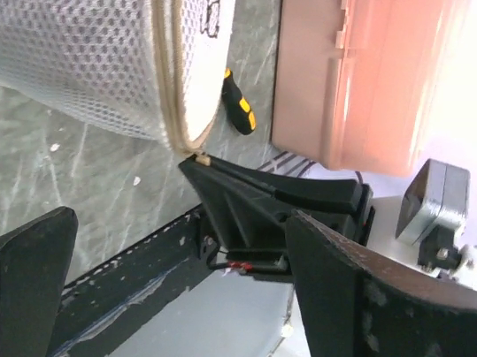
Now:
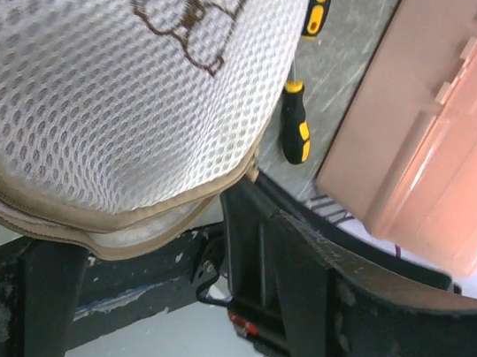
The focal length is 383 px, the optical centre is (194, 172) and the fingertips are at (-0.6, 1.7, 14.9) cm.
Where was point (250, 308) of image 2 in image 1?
[241, 252]
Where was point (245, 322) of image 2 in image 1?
[241, 263]
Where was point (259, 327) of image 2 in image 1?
[251, 262]
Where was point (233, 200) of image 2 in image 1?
[199, 182]
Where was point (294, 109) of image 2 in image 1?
[230, 91]
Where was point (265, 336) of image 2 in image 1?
[257, 266]
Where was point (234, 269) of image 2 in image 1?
[223, 232]
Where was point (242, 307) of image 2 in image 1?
[236, 254]
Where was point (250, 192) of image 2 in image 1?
[208, 172]
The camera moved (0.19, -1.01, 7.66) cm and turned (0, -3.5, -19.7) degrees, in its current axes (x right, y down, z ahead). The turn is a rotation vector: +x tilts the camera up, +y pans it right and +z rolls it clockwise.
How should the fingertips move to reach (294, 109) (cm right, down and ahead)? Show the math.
Same point in image 1: (230, 91)
Lens distortion: small
Without the rotation = (230, 91) rotated by (0, 3.5, 19.7) degrees = (279, 111)
Shift in x = 279 - 294 = -15 px
Pixels from centre = 279 - 194 = 85 px
Depth = (focal length · move right - pixels from centre · move ahead) / shift = (383 · 0.19 - 85 · 7.66) / (-15) = (72.77 - 651.1) / (-15) = -578.33 / (-15) = 38.6 cm
Right of the camera = (x - centre x) · depth / focal length = (294 - 194) · 38.6 / 383 = 10.1 cm
Down from the camera = (y - centre y) · depth / focal length = (109 - 172) · 38.6 / 383 = -6.3 cm
Offset = (right, down, depth) - fingertips = (10.1, -6.3, 38.6) - (-0.6, 1.7, 14.9) = (10.7, -8.0, 23.7) cm
Would the fingertips close on that exact spot? no
